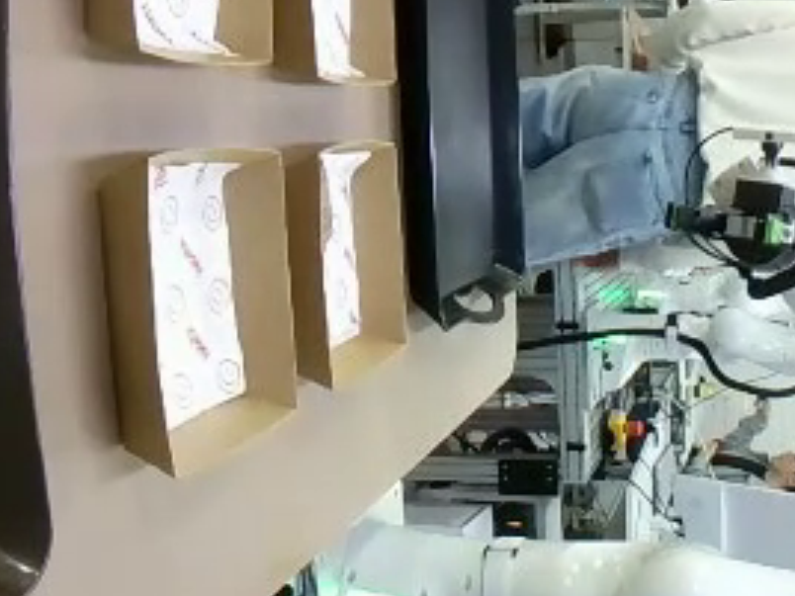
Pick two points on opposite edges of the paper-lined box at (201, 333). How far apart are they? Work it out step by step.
Physical size ≈ 15.3 cm
Opposite edges: (190, 153), (210, 461)
Size in pixels = √((210 − 190)² + (461 − 153)²) = 309 px
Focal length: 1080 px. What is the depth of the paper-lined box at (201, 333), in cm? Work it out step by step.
Distance = focal length × physical size / size in pixels = 1080 × 15.3 / 309 = 53.5 cm
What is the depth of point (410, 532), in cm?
109.6
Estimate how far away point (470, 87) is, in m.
0.987
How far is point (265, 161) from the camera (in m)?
0.554
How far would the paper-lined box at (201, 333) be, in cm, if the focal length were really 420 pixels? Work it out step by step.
Distance = focal length × physical size / size in pixels = 420 × 15.3 / 309 = 20.8 cm
